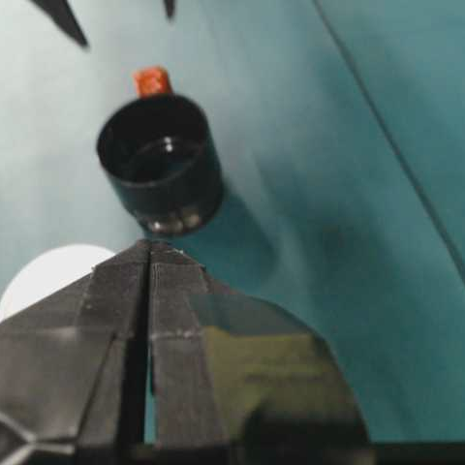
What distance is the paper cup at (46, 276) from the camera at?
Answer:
Looking through the camera, the paper cup at (46, 276) is about 0.339 meters away.
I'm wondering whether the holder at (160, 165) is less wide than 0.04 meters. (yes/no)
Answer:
no
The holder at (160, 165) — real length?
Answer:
Judging from the image, the holder at (160, 165) is about 0.093 meters long.
